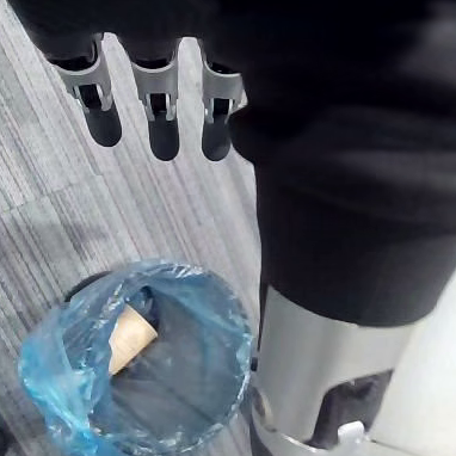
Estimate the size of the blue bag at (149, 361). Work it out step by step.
Physical span ≈ 22.5 cm
Opposite edges: (46, 418), (242, 310)
Span in the image = √((242 − 46)² + (418 − 310)²) = 224 px
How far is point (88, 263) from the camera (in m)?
0.571
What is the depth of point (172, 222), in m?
0.649
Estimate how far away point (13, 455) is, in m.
0.509
